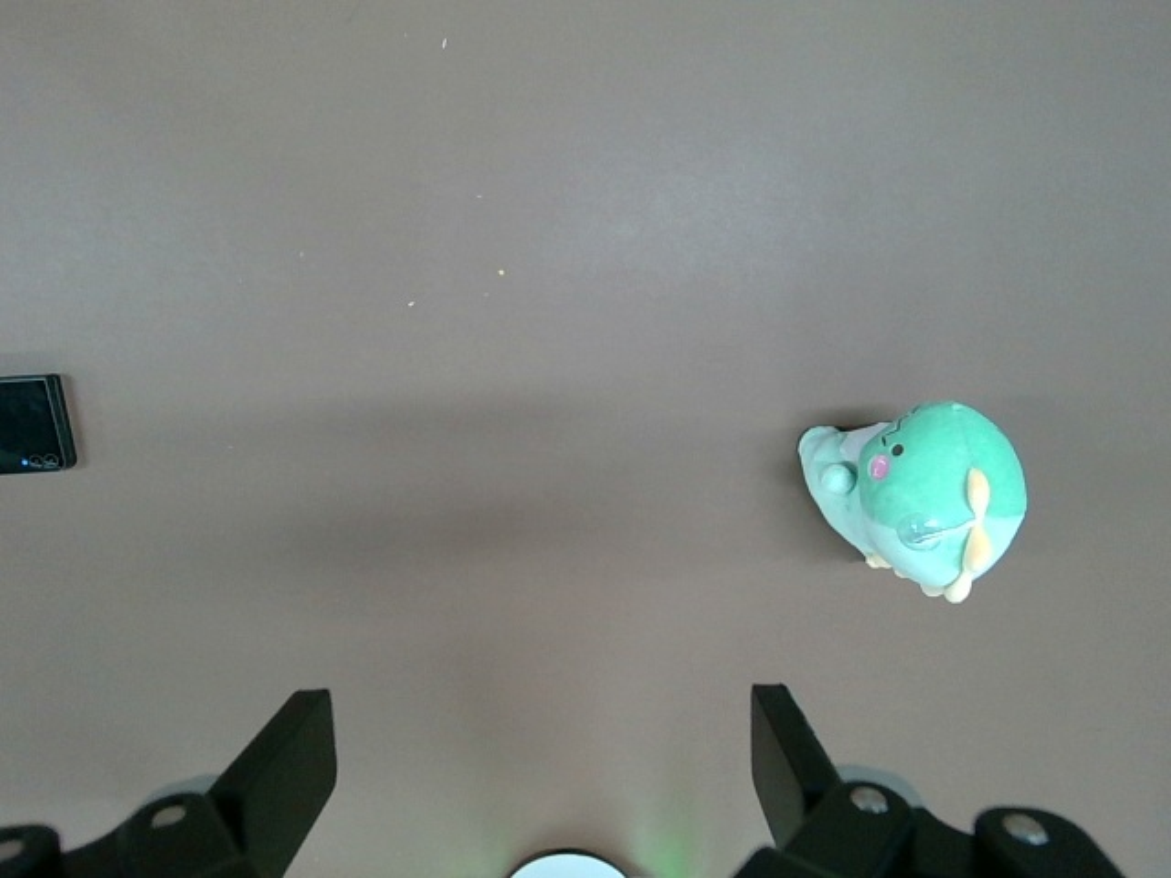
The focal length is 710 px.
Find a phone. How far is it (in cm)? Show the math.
Pixel: (35, 421)
Edge pixels: (33, 375), (39, 471)
Size in the image = sqrt((39 - 33)^2 + (471 - 375)^2) = 96 px
Actual size: about 8.5 cm
Distance = focal length * actual size / size in the image = 710 * 8.5 / 96 = 62.9 cm
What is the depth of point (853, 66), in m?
0.550
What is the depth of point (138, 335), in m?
0.600
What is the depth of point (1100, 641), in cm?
65.5
